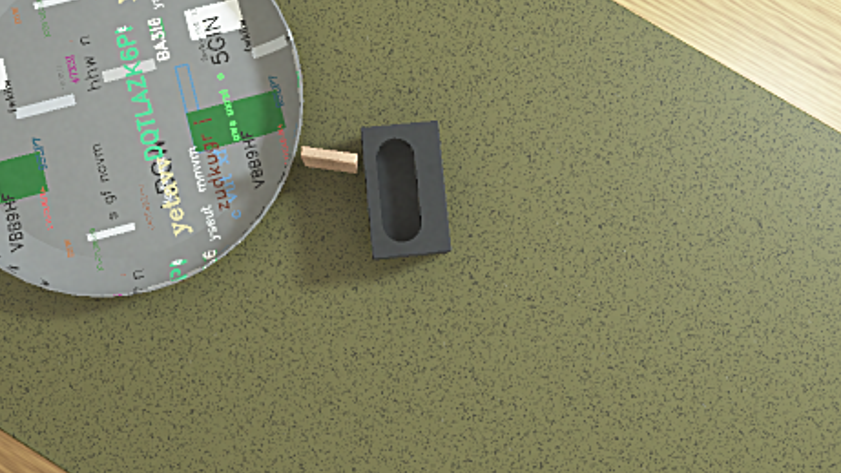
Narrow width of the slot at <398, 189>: 0.027 meters
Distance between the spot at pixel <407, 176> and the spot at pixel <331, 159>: 0.061 meters
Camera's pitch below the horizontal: 85 deg
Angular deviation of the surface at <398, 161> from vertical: 90 deg
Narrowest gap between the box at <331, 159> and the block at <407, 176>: 0.004 meters
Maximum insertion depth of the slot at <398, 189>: 0.014 meters
